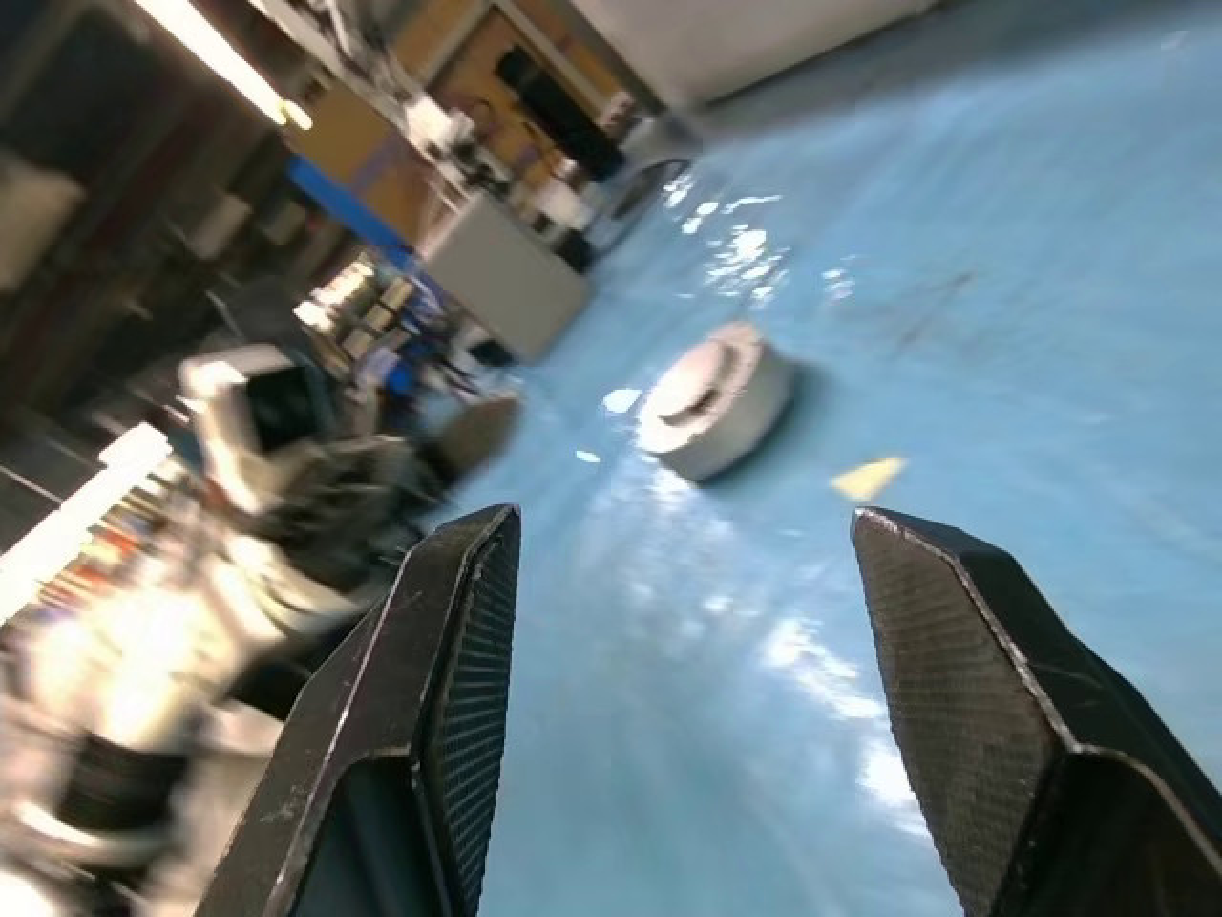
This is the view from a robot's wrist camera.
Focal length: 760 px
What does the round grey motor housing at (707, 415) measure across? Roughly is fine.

Approximately 3 inches

